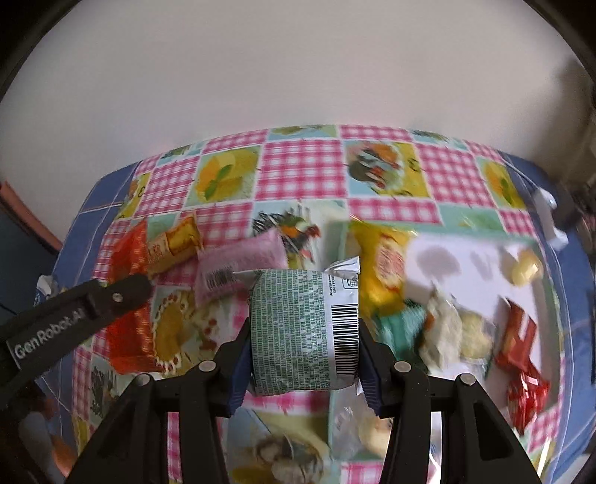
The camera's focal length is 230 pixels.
nearer of point (311, 233) and point (168, 187): point (311, 233)
point (279, 176) range from camera: 307 mm
point (179, 159) vs point (131, 264) closest: point (131, 264)
camera depth of point (152, 263): 237 mm
point (179, 159) to point (131, 264) dist: 329 mm
measured distance point (168, 187) to point (152, 263): 180 mm
